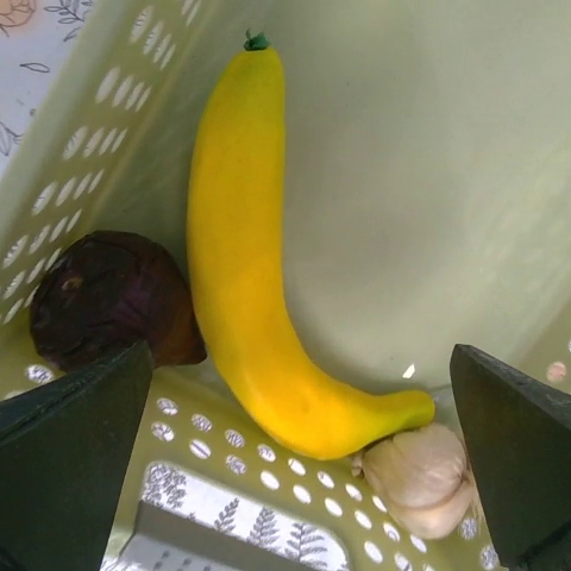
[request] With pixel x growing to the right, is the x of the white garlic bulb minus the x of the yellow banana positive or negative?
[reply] positive
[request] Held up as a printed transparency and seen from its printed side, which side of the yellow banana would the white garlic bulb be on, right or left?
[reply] right
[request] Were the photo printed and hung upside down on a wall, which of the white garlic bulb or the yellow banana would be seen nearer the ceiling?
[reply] the white garlic bulb
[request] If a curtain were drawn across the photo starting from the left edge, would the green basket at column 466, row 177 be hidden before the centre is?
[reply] no
